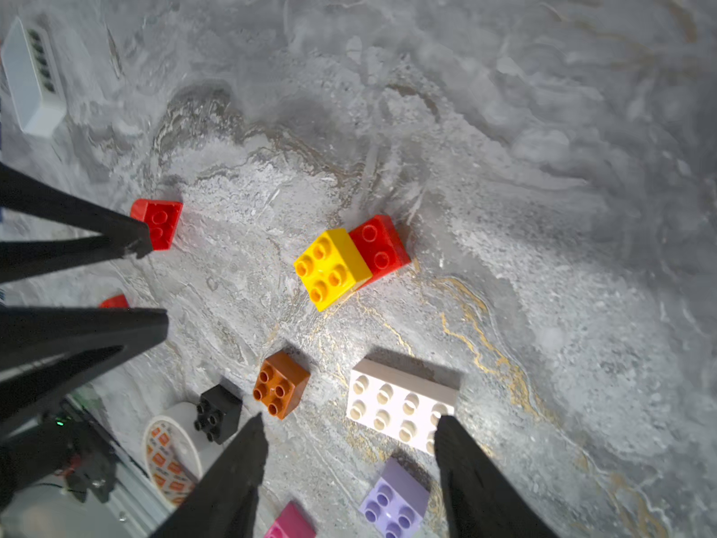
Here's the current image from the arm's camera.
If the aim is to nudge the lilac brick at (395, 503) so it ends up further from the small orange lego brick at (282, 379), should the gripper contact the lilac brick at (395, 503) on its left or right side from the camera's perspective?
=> left
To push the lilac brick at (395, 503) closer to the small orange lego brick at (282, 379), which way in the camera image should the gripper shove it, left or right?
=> left
